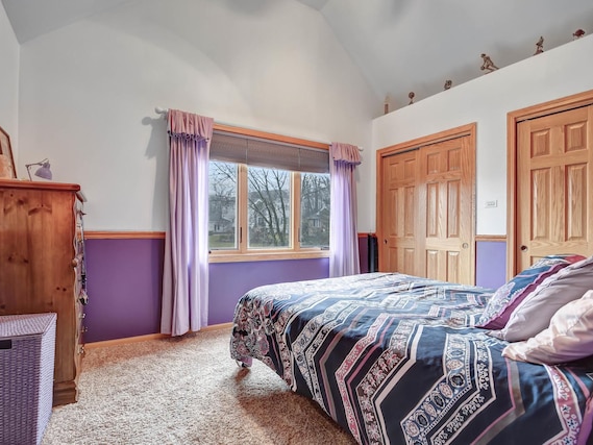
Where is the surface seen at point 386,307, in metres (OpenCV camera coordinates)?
(0.46, 0.44, 1.65)

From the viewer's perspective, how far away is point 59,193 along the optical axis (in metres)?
1.79

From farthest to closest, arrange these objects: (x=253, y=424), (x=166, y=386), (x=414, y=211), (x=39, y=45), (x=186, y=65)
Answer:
(x=414, y=211)
(x=186, y=65)
(x=39, y=45)
(x=166, y=386)
(x=253, y=424)

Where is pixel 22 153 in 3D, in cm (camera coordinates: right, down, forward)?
(-218, -55, 240)

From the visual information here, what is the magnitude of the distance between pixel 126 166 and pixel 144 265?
36.1 inches

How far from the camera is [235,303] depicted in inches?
131

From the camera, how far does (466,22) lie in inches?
127

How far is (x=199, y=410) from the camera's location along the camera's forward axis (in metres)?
1.74

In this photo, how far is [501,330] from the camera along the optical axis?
49.7 inches

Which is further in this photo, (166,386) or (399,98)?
(399,98)

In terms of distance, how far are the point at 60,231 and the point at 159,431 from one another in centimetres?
124

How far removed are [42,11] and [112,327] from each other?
2.55 m

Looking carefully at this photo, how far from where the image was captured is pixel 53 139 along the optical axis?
2498 mm

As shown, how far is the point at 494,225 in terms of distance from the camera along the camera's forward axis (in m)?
3.15

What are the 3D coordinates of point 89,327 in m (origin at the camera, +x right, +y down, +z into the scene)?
(-1.78, 0.90, 2.62)

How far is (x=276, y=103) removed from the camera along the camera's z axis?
358 cm

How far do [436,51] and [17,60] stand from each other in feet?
13.1

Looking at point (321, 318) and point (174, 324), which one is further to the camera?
point (174, 324)

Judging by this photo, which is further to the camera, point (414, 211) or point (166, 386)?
point (414, 211)

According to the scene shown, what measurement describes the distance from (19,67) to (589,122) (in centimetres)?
455

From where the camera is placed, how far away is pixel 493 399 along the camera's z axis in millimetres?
919

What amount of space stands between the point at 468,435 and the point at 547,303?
56 centimetres

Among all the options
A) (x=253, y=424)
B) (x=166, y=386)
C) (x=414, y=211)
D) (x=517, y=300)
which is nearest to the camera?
(x=517, y=300)
